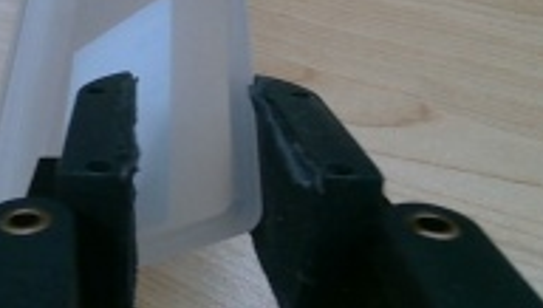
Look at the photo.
Q1. What distance separates the surface at (x=451, y=117) from the camera?
A1. 18.6 cm

Q2. which of the surface at (x=436, y=267) and the surface at (x=32, y=128) does the camera see from farther away
A2. The surface at (x=32, y=128)

Q3. Judging from the image, how far is the surface at (x=60, y=292) from the surface at (x=436, y=267)?
A3. 4.0 cm

Q4. Checking: how far is the surface at (x=337, y=111) from my camera right now?
A4. 18.2 cm

Q5. How far does the surface at (x=100, y=142) lie from the point of view of this shot?
A5. 8.0 cm

Q6. Is the surface at (x=60, y=292) nearer to the camera than the surface at (x=323, y=60), or the other way round?
A6. The surface at (x=60, y=292)

Q7. Estimate, in the real 3D scene, the distance from the surface at (x=32, y=128) to the surface at (x=451, y=117).
A7. 11.8 cm

